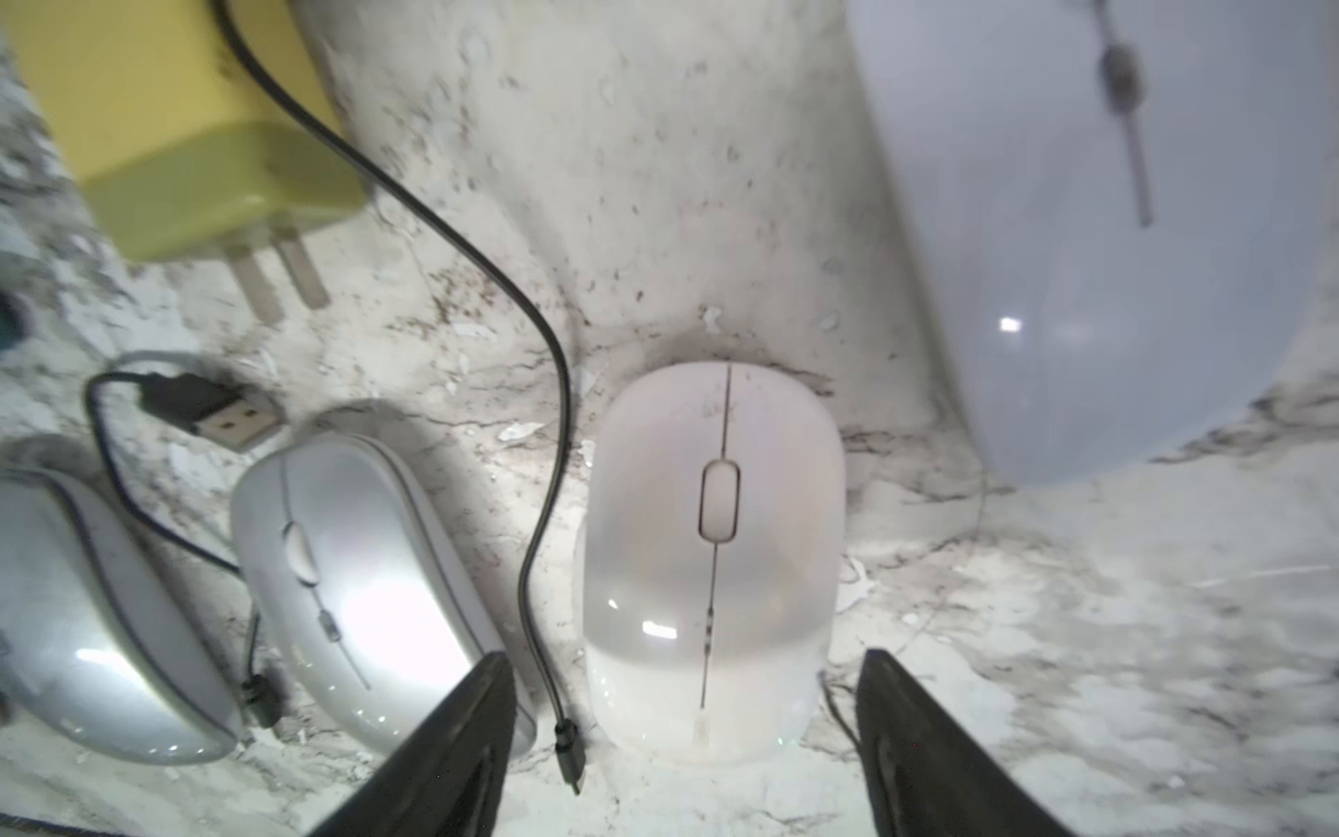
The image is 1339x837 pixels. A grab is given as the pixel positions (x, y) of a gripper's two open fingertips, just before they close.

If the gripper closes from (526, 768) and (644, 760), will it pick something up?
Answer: Yes

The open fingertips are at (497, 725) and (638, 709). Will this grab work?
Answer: Yes

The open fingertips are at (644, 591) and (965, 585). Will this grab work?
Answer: No

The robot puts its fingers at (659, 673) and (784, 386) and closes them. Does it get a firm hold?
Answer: No

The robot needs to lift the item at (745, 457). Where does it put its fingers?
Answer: [[562, 536], [874, 564]]

